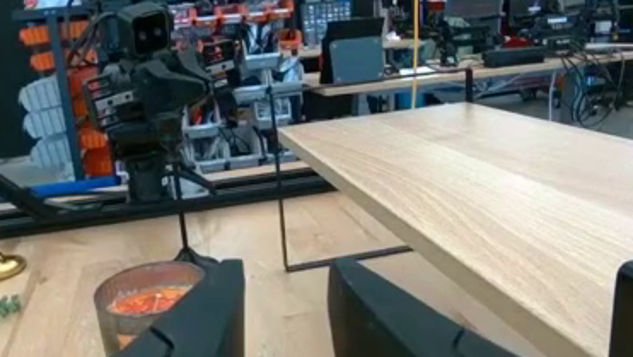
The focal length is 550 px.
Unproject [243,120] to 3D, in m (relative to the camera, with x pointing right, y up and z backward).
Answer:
(-0.346, 0.267, -2.546)

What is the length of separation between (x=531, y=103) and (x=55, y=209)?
3061 millimetres

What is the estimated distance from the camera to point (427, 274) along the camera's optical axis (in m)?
0.55

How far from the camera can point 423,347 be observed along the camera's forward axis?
7.1cm

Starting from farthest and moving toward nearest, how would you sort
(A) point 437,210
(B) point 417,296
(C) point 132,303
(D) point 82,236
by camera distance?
1. (D) point 82,236
2. (B) point 417,296
3. (C) point 132,303
4. (A) point 437,210

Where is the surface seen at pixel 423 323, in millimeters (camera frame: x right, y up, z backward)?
(14, -20, -79)

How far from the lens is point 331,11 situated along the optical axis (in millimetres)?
4298

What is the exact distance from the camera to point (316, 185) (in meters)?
0.81

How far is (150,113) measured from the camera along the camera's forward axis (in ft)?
1.80

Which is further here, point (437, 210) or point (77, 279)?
point (77, 279)

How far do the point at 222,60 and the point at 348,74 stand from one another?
1.88m

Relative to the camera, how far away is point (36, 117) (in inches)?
114.51

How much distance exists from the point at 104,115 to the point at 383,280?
1.649 feet

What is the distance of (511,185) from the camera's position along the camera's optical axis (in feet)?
1.08

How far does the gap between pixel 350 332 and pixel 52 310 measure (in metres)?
0.50

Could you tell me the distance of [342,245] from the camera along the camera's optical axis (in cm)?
62.7

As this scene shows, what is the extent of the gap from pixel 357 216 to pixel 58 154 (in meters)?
2.72

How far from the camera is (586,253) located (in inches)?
9.47

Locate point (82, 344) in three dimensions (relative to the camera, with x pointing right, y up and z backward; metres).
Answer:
(-0.199, -0.142, -0.445)

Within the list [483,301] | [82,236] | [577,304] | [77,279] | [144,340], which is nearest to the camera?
[144,340]

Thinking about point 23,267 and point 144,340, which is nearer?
point 144,340

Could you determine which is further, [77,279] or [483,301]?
[77,279]

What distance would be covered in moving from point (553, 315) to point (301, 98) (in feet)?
7.93
